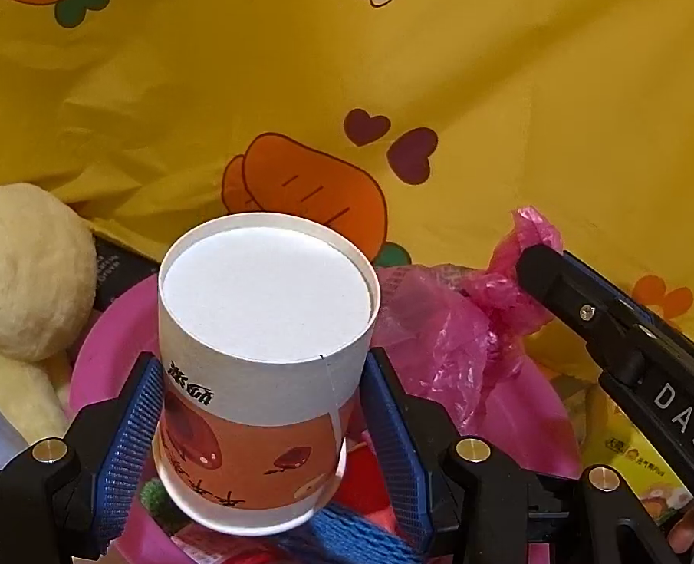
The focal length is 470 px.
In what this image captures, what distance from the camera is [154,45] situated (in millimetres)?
378

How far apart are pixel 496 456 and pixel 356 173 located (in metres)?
0.340

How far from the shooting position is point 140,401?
0.094 meters

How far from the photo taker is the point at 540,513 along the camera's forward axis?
0.072 metres

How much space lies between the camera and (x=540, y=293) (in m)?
0.158

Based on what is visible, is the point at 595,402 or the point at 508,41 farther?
the point at 595,402

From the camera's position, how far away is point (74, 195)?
421 millimetres

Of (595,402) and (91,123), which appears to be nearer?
(595,402)

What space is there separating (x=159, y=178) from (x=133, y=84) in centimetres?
10.7

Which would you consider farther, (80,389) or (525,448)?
(525,448)

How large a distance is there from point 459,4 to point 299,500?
0.327m

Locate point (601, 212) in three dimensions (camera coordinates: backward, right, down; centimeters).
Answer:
(-33.0, 20.5, -5.0)

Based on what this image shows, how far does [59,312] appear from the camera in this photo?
0.938 ft

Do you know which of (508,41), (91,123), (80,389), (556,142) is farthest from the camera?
(91,123)

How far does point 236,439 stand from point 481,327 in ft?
0.353

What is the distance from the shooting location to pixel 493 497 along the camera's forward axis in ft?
0.231

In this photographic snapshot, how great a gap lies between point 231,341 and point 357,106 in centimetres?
29.3

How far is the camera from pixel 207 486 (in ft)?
0.393

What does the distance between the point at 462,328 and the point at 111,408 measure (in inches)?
5.03

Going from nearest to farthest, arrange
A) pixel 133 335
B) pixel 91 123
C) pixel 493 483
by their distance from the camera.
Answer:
pixel 493 483, pixel 133 335, pixel 91 123

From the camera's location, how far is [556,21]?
280 millimetres

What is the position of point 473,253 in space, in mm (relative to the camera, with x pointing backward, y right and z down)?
(-392, 109, -23)

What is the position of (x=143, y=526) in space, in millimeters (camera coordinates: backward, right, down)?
(-120, -59, 77)
